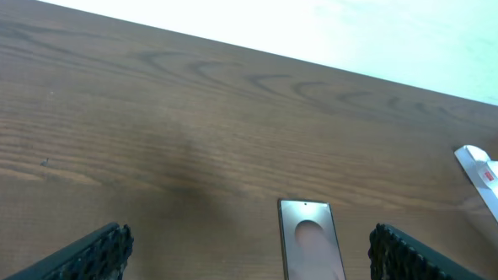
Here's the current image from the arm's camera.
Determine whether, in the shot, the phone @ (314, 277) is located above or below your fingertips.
below

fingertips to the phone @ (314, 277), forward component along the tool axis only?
approx. 151 millimeters

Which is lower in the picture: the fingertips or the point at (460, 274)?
the point at (460, 274)

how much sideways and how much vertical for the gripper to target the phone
right: 76 millimeters, down: 214 millimeters

